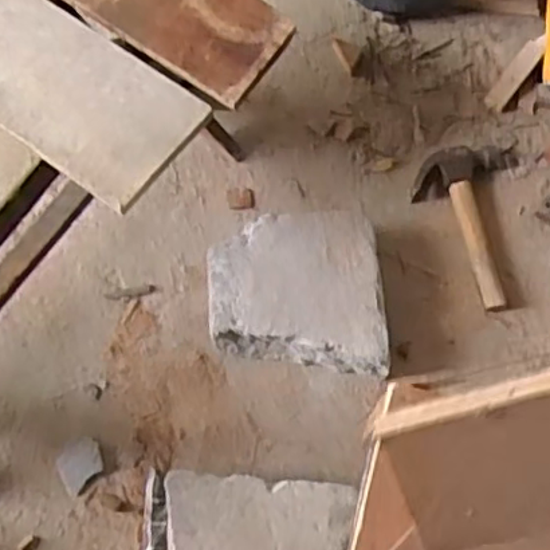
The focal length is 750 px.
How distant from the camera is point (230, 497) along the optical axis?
784mm

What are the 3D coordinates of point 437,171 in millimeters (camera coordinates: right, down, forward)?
(206, -131, 952)

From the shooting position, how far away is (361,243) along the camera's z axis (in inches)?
34.42

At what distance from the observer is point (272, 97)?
3.314 feet

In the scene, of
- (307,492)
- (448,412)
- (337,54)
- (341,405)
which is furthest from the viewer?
(337,54)

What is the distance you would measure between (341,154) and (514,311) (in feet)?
0.98

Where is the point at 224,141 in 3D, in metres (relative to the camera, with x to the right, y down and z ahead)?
(-0.064, -0.170, 0.975)

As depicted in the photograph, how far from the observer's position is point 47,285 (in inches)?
36.94

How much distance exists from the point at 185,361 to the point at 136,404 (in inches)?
3.01

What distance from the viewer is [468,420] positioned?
0.41 m

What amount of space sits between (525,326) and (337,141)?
338 millimetres

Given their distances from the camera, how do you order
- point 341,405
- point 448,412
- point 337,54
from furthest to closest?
1. point 337,54
2. point 341,405
3. point 448,412

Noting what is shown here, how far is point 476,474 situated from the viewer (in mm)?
442

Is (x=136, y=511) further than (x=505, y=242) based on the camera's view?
No

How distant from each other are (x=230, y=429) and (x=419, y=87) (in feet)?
1.70

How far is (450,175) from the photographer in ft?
3.13

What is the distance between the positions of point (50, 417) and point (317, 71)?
0.56 metres

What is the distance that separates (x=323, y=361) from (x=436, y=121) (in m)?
0.37

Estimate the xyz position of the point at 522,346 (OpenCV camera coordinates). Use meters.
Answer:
(0.299, 0.087, 0.897)

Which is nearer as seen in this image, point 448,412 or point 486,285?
point 448,412

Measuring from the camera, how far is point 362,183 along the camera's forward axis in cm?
97.8

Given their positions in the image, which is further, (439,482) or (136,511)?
(136,511)

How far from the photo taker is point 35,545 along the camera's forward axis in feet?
2.73
